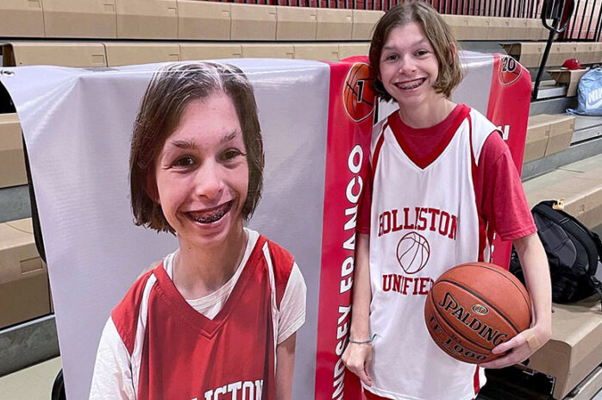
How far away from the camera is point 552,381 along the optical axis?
83.1 inches

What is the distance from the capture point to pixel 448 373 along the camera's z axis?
139 cm

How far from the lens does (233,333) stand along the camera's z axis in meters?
1.18

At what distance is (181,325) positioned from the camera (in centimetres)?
109

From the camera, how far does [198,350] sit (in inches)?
44.2

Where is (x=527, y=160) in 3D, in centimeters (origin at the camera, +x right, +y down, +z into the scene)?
(157, -27, 381)

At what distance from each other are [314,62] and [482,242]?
0.60m

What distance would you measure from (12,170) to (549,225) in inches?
89.1

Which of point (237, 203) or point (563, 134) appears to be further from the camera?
point (563, 134)

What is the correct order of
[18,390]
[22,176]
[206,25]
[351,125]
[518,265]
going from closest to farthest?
[351,125]
[18,390]
[22,176]
[518,265]
[206,25]

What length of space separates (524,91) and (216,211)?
49.4 inches

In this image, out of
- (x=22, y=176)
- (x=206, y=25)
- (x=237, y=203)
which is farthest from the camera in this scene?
(x=206, y=25)

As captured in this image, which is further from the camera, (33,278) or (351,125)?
(33,278)

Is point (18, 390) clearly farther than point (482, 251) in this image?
Yes

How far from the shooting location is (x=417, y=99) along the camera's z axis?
124 cm

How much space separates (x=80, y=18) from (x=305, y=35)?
2.10 m

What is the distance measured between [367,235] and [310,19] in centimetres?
375

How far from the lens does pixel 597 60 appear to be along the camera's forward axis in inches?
289

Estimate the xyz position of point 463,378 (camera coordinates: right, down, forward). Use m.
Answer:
(0.42, 0.46, 1.40)

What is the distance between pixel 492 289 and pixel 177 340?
0.72 metres

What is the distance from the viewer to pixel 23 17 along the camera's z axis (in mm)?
2998

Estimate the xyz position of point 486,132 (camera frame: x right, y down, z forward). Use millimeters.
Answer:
(436, -159, 1284)

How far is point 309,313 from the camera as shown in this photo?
1387 mm
